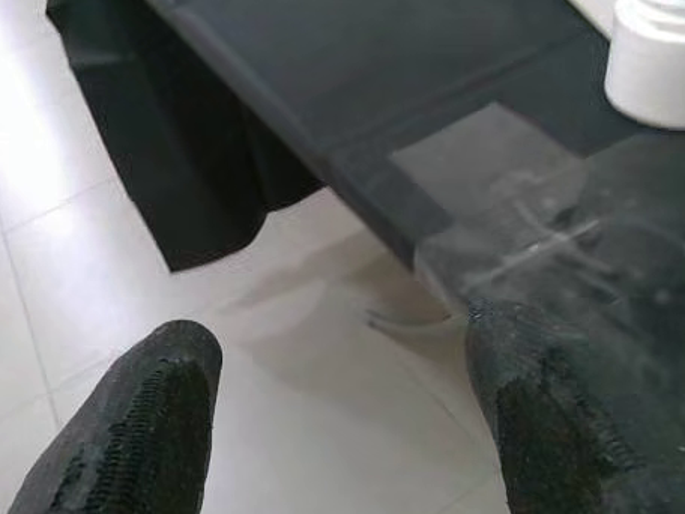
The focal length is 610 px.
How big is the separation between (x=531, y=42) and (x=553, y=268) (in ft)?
0.460

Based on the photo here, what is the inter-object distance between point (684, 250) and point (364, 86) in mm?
161

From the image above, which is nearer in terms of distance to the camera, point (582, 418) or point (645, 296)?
point (582, 418)

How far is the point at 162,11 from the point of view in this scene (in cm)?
36.8

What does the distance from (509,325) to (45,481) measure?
61 mm

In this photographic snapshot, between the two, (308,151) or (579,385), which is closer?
(579,385)

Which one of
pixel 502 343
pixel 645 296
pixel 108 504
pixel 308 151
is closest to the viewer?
pixel 108 504

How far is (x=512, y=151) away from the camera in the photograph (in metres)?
0.260

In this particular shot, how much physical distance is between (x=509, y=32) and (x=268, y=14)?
13.2cm

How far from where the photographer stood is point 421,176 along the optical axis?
0.854 ft

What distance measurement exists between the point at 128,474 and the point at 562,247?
188mm

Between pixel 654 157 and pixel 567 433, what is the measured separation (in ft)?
0.677

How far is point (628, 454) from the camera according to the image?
0.208 feet

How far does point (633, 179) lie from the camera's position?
0.780 ft

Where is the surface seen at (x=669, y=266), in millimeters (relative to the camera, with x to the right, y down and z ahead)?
(107, 3, 207)

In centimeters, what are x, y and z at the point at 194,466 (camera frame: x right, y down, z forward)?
(-2.1, 3.0, 8.6)

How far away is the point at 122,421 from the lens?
0.070 meters

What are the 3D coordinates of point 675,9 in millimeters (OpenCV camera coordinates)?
(120, -89, 231)

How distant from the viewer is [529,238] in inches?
8.94

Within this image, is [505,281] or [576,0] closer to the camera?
[505,281]

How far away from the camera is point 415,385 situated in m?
0.932

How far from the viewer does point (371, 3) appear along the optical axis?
0.345 metres

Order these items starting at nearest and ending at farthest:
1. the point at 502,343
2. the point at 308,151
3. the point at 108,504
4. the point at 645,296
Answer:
the point at 108,504 → the point at 502,343 → the point at 645,296 → the point at 308,151
